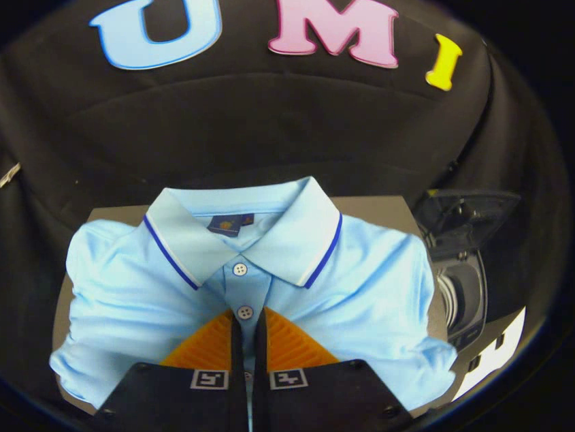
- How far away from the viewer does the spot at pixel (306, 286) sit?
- 5.8 in
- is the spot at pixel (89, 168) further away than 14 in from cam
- yes
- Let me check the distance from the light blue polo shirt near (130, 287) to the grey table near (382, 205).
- 10.6 in
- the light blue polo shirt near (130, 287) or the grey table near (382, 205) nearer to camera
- the light blue polo shirt
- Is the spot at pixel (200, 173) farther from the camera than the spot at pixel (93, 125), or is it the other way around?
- the spot at pixel (200, 173)
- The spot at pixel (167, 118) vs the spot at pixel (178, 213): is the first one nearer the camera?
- no
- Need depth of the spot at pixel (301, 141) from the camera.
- 27.2 in
